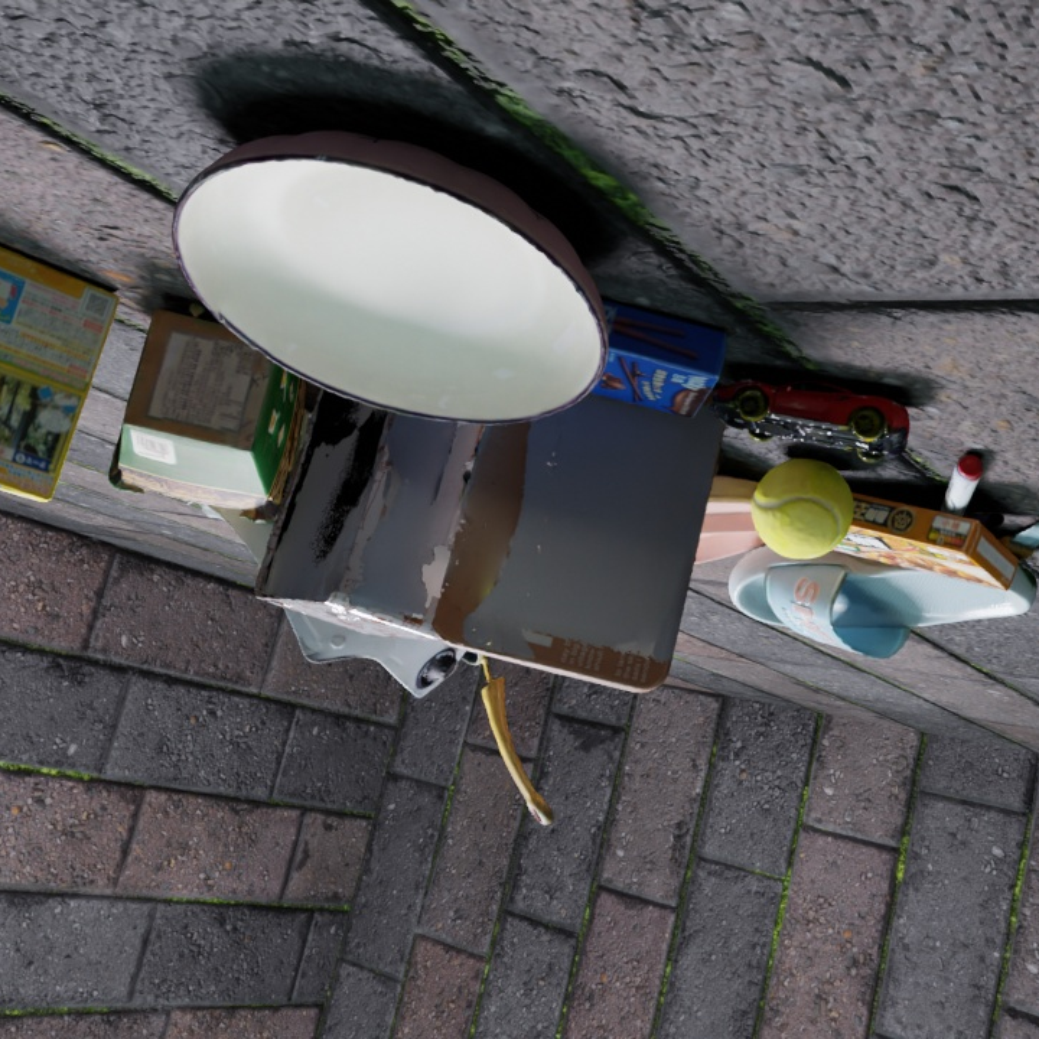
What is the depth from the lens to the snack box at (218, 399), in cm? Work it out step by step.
Edges: (203, 313), (157, 494)
True span across the view ~ 12.1 cm
Span in pixels = sqrt((203 - 157)**2 + (494 - 313)**2) = 187 px
Focal length ~ 1320 px
Distance = focal length * true span / span in pixels = 1320 * 12.1 / 187 = 85.4 cm
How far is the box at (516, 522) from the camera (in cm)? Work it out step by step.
Edges: (294, 472), (694, 561)
True span across the view ~ 23.3 cm
Span in pixels = sqrt((694 - 294)**2 + (561 - 472)**2) = 410 px
Distance = focal length * true span / span in pixels = 1320 * 23.3 / 410 = 75.0 cm
